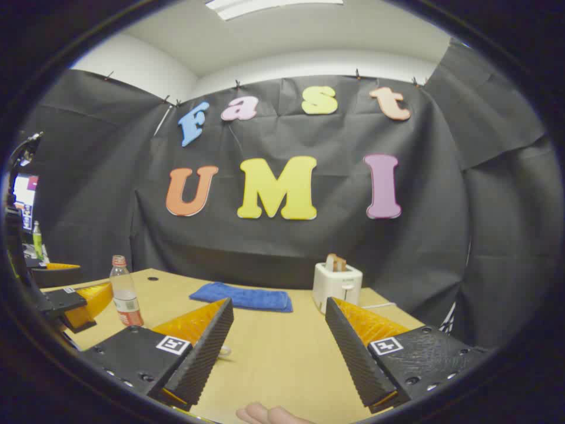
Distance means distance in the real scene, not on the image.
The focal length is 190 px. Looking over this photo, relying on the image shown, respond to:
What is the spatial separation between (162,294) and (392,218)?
97.5cm

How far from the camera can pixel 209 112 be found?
1.086 m

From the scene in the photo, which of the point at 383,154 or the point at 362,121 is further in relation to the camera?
the point at 362,121

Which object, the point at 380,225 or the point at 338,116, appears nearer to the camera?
the point at 380,225

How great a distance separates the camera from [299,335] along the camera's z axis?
15.43 inches

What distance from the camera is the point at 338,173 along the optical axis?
2.554ft

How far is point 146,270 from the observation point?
81.8 cm

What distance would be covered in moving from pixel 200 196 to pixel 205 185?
75 mm

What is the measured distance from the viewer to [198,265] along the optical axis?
85.3 cm

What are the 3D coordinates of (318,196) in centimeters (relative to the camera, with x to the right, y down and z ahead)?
(15.3, -7.2, 78.5)

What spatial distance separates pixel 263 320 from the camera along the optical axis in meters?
0.481

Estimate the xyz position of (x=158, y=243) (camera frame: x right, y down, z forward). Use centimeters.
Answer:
(-72.6, 20.3, 92.0)

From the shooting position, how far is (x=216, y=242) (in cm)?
84.1

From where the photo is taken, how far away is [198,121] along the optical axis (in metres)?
1.083

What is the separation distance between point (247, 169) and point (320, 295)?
27.79 inches

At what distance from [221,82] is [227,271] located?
65.93 inches

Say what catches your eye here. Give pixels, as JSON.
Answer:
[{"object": "bottle", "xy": [125, 291]}]

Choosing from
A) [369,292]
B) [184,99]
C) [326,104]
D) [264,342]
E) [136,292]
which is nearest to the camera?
[264,342]
